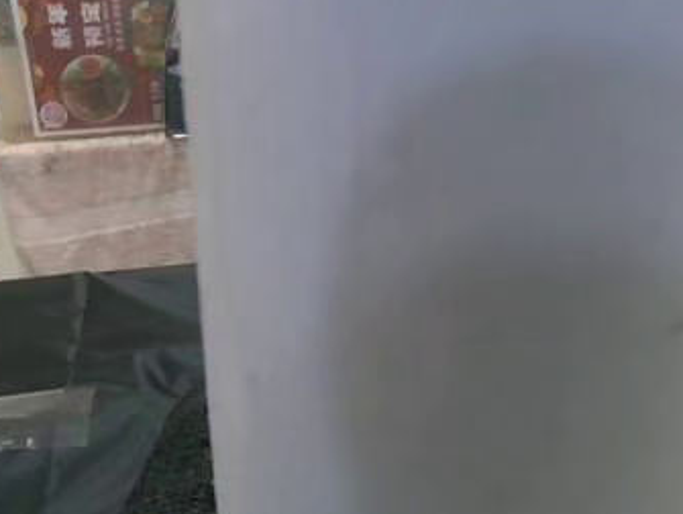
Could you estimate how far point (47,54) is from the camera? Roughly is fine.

106 cm

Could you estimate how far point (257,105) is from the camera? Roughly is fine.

6 cm

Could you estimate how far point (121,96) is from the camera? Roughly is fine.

109 cm

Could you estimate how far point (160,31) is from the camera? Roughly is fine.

107 cm

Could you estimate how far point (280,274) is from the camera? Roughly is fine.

6 cm

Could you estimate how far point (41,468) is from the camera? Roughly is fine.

42 cm

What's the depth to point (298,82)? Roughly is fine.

6 cm

